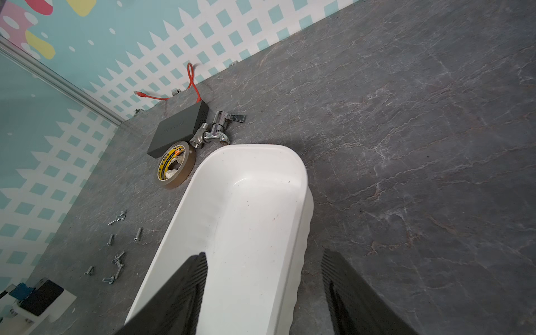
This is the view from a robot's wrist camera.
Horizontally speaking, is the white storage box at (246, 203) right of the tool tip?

No

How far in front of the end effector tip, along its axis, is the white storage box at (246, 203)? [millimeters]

155 mm more.

